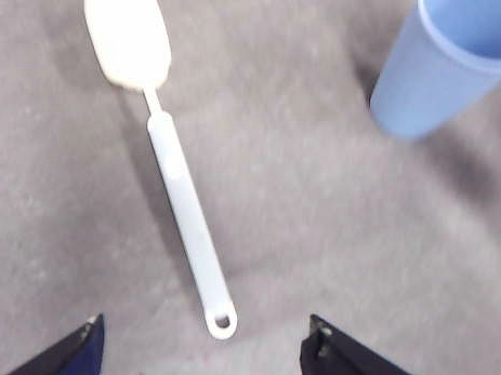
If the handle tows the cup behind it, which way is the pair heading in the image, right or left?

left

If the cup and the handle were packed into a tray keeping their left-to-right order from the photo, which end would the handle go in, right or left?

left

